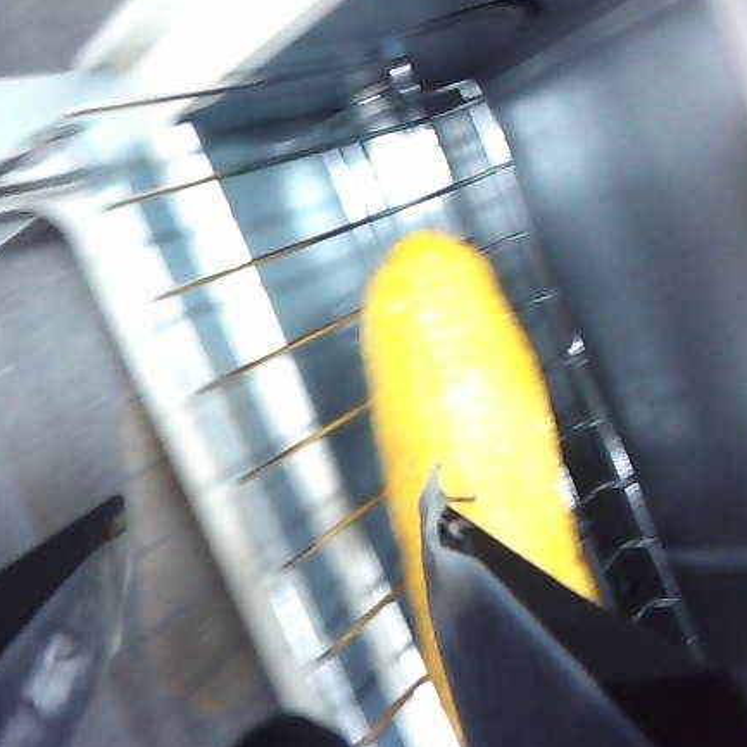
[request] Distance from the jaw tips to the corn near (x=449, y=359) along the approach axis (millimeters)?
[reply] About 70 mm along the axis.
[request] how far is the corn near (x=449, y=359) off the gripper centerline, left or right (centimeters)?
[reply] Estimate: 4.3 cm right.
